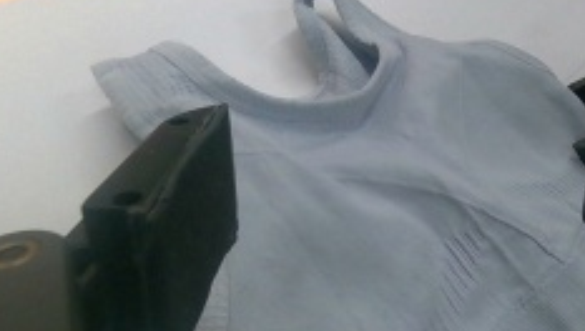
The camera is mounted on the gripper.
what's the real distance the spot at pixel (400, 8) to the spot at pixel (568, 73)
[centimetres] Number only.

14.8

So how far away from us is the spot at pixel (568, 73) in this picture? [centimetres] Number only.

41.7

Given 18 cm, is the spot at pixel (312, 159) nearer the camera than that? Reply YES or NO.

NO

